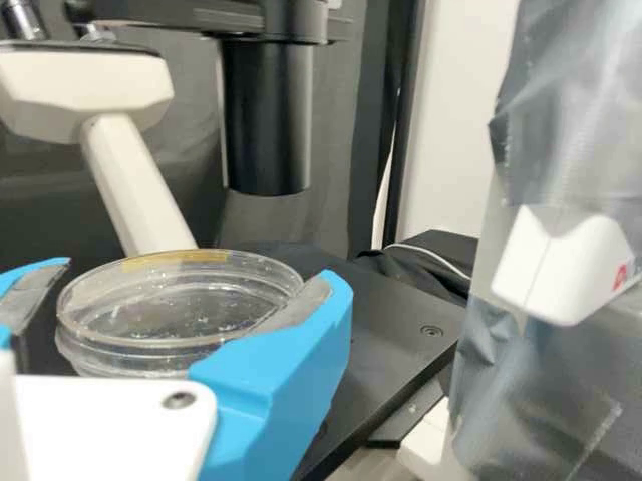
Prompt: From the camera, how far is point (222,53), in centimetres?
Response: 19.4

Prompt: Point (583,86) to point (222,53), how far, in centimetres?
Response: 14.6

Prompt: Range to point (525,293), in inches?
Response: 4.1

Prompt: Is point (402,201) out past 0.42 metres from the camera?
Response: yes

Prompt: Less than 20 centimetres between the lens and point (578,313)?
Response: yes

